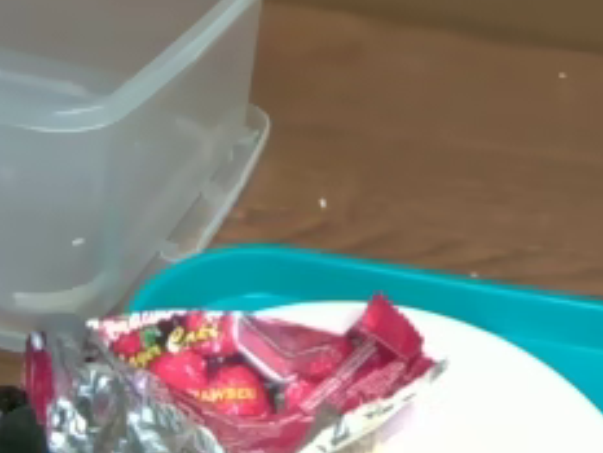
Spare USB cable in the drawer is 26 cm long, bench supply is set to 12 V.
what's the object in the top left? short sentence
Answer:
It's a clear plastic container.
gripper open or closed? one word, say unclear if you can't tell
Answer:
Unclear
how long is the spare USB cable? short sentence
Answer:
The spare USB cable is 26 cm long.
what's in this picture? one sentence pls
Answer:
A torn red and silver food wrapper sits over a white plate on a teal tray, next to a clear plastic container on a brown wood-look surface.
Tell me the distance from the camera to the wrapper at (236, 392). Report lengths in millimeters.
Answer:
282 millimetres
